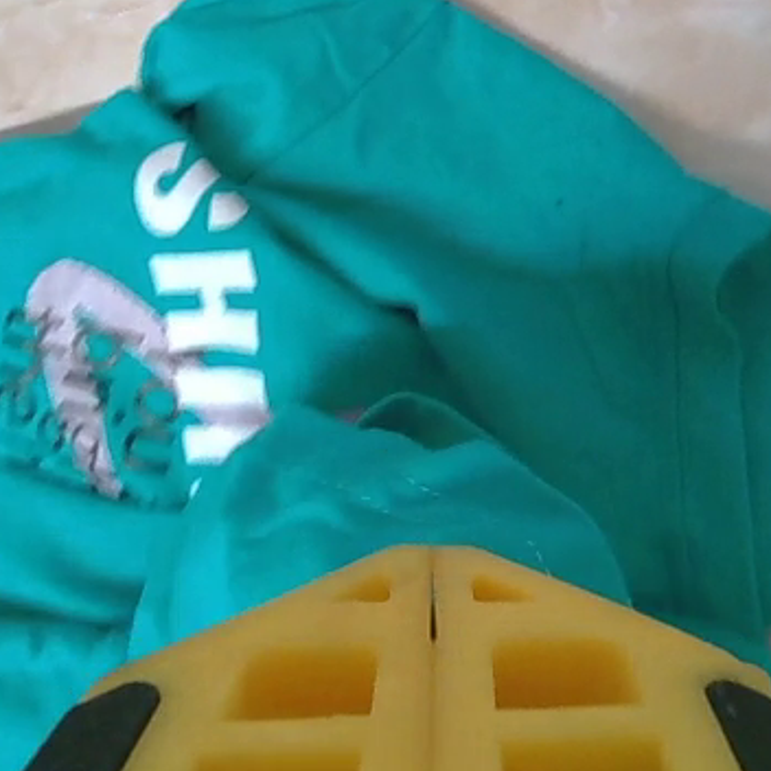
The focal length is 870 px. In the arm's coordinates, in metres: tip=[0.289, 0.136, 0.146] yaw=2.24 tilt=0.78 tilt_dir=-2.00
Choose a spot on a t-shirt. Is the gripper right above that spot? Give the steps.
T-shirt: at (358, 288)
Spot straight below the gripper: (645, 521)
Offset right in the image ≈ -0.070 m
Offset up in the image ≈ 0.061 m
Image right, in the arm's axes = (cos(yaw), sin(yaw)) = (cos(2.24), sin(2.24)) = (-0.620, 0.784)
Image up, in the arm's axes = (-sin(yaw), cos(yaw)) = (-0.784, -0.620)
Move = offset right × image right + offset up × image up = -0.070 × (-0.620, 0.784) + 0.061 × (-0.784, -0.620) = (-0.004, -0.093) m
New position = tip + move = (0.289, 0.136) + (-0.004, -0.093) = (0.285, 0.043) m
Distance to move = √((-0.004)² + (-0.093)²) = 0.093 m
Lined up (within 0.02 m)? 0.093 ≥ 0.02, so no
